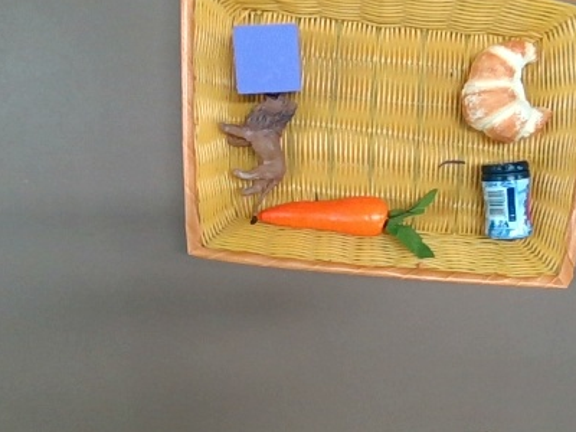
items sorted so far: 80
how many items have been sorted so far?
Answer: 80 items have been sorted so far.
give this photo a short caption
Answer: assorted items in a wicker basket
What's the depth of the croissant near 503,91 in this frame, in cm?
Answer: about 52.9 cm
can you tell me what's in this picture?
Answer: a wicker basket on a plain grey surface holds a purple-blue block, a brown lion figure, a carrot, a croissant and a small container with a black lid.
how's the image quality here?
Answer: a bit soft and grainy
